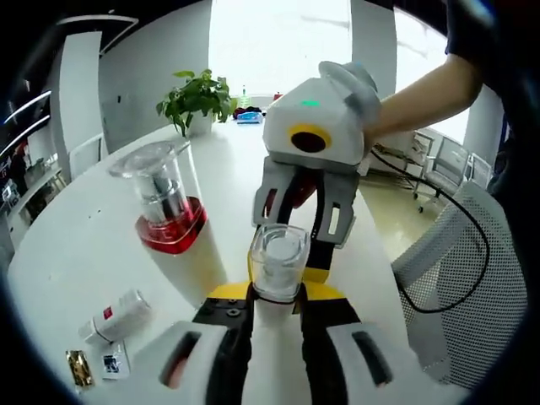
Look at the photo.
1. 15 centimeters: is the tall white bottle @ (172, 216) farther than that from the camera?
no
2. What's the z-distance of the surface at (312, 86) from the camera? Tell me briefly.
Maybe 10.3 centimeters.
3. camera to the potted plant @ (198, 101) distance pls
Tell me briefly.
It's roughly 60.5 centimeters from the lens.
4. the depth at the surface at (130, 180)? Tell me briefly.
It's roughly 5.8 centimeters from the lens.
